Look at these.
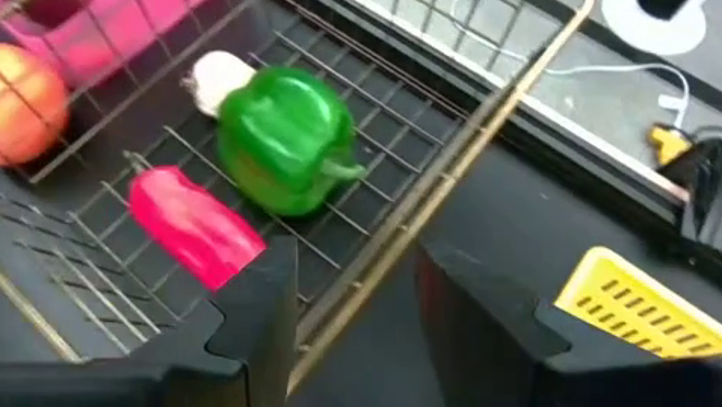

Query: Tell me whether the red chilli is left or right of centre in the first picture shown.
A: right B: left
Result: B
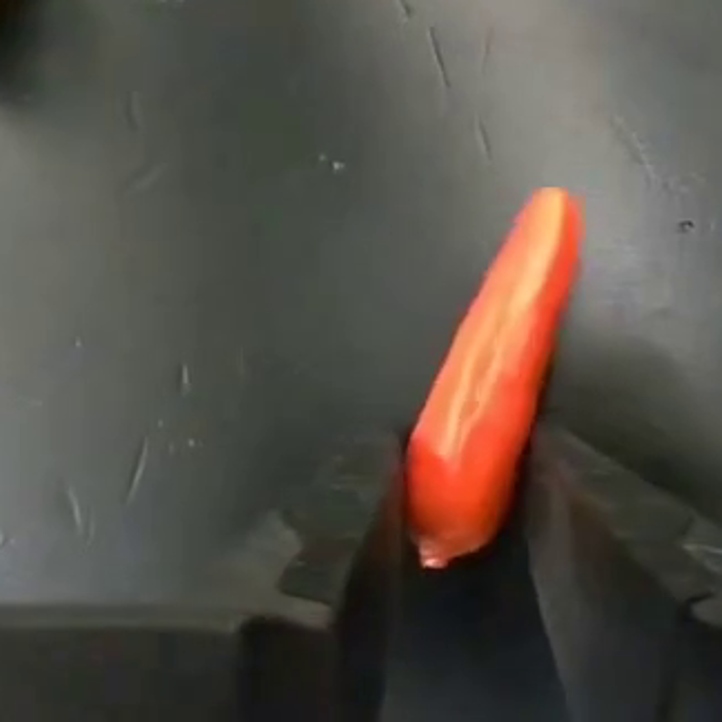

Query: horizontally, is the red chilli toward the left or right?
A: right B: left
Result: A
